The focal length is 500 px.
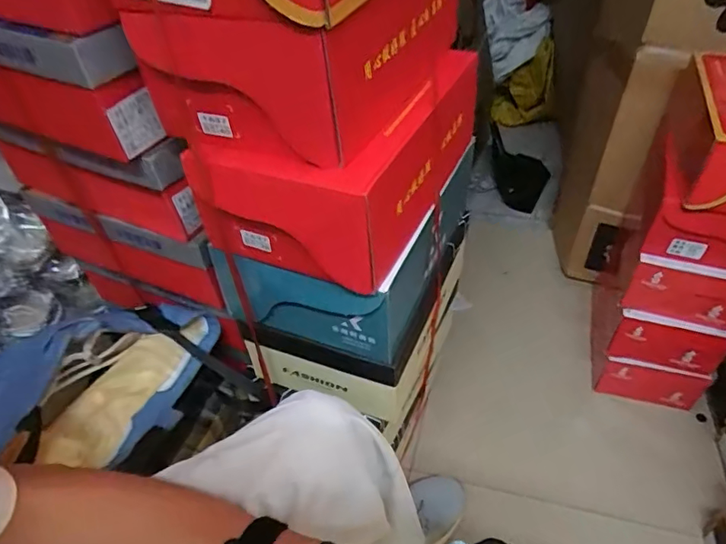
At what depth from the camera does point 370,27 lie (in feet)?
1.355

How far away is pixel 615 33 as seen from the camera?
1.167 metres

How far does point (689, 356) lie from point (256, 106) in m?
0.876

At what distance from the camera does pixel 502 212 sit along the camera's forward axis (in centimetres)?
156.5

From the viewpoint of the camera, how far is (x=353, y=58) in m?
0.406

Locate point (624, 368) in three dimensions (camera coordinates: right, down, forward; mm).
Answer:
(510, 189, 952)

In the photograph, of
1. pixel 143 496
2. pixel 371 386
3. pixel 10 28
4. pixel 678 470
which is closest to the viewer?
pixel 143 496

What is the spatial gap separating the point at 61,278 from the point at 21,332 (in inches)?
5.09

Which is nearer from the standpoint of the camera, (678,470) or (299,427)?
(299,427)

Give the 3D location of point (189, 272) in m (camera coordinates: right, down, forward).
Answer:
(-0.215, 0.003, 0.636)

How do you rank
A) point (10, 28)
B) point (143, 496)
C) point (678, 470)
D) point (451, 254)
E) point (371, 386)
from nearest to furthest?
point (143, 496) < point (10, 28) < point (371, 386) < point (451, 254) < point (678, 470)

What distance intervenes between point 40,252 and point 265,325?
1.517 feet

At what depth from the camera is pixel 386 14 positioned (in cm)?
43.7

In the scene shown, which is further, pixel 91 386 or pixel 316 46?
pixel 91 386

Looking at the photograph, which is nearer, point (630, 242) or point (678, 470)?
point (678, 470)

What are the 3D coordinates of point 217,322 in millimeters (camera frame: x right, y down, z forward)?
(-207, 73, 720)

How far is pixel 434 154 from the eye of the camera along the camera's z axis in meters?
0.532

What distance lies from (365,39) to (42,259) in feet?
2.246

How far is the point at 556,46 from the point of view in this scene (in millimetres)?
1599

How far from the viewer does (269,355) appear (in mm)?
639

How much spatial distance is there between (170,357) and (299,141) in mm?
335

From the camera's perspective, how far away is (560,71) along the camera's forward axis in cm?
162.4

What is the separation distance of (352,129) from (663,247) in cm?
61.0
